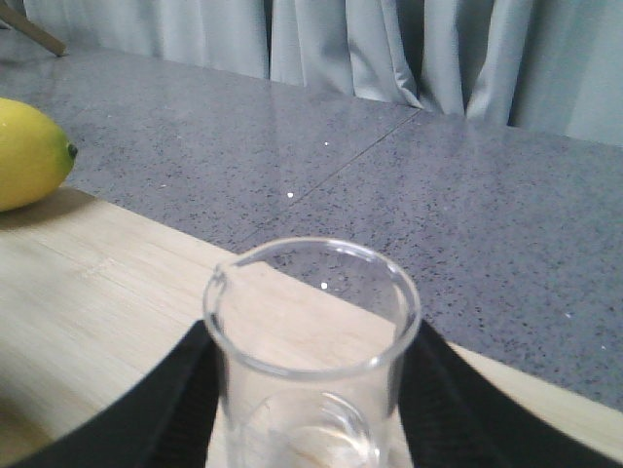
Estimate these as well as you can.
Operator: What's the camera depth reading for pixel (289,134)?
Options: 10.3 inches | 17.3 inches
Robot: 17.3 inches
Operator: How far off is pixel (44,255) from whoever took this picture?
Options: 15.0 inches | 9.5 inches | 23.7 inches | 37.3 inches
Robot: 9.5 inches
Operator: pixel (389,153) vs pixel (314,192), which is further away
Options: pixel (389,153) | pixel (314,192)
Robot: pixel (389,153)
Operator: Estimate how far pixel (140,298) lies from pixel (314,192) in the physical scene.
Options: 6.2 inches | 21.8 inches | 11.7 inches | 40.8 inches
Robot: 6.2 inches
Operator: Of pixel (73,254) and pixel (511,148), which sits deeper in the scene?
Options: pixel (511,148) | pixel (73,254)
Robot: pixel (511,148)
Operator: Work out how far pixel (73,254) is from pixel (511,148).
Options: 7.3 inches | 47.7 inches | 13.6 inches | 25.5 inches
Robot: 13.6 inches
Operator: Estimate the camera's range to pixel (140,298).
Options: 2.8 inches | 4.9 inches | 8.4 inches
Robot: 8.4 inches
